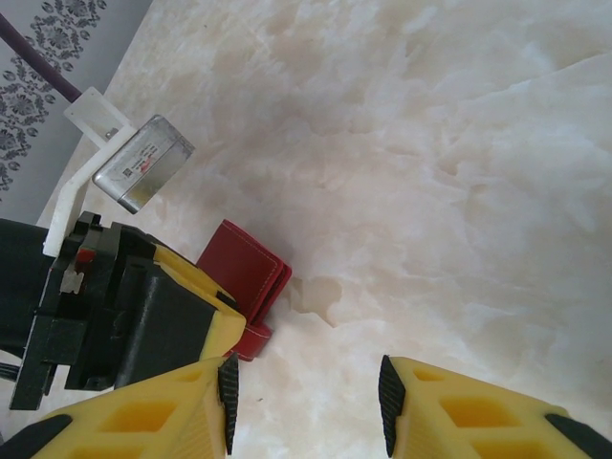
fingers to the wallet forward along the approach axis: 15.6 cm.
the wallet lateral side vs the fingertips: Left.
